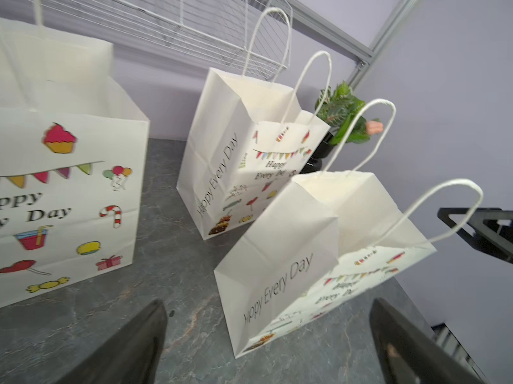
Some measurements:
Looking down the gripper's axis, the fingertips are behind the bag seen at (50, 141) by 4.2in.
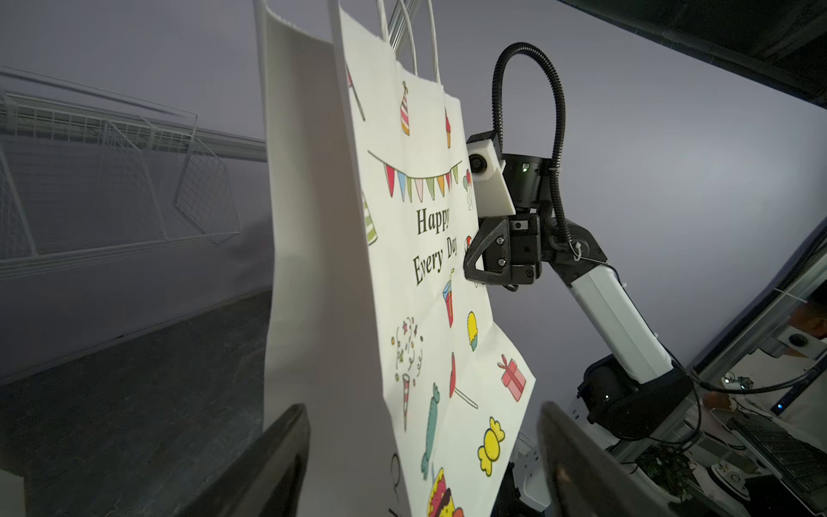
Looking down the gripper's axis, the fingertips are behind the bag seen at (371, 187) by 1.6in.
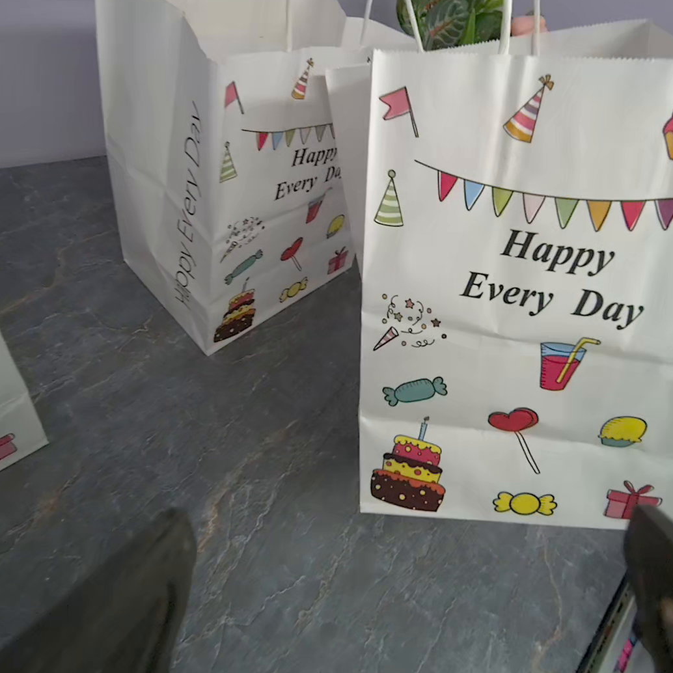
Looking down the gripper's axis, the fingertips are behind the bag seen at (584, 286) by 4.5in.
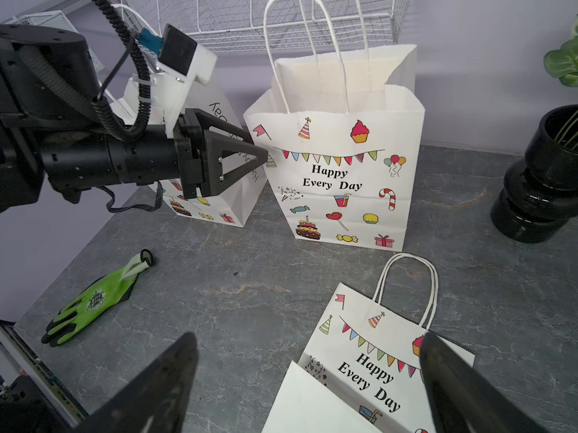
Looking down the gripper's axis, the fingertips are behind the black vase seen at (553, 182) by 9.2in.
